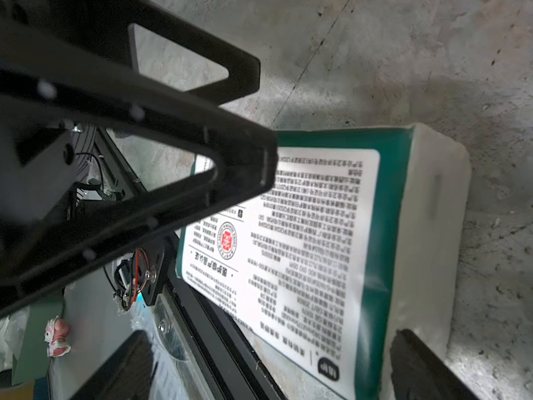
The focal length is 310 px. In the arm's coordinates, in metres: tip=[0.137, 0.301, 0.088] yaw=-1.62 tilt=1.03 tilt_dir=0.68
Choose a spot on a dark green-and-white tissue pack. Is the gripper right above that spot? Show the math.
Dark green-and-white tissue pack: at (342, 249)
Going straight down, the gripper lands at: (330, 330)
Gap right in the picture ≈ 0.007 m
Gap up in the picture ≈ 0.026 m
Picture right, in the arm's axes = (cos(yaw), sin(yaw)) = (cos(-1.62), sin(-1.62)) = (-0.049, -0.999)
Picture up, in the arm's axes = (-sin(yaw), cos(yaw)) = (0.999, -0.049)
Move = gap right · picture right + gap up · picture up = 0.007 · (-0.049, -0.999) + 0.026 · (0.999, -0.049) = (0.026, -0.008) m
New position = tip + move = (0.137, 0.301) + (0.026, -0.008) = (0.163, 0.293) m
Length of the move = √(0.026² + (-0.008)²) = 0.027 m
Lined up (within 0.02 m)? 0.027 ≥ 0.02, so no
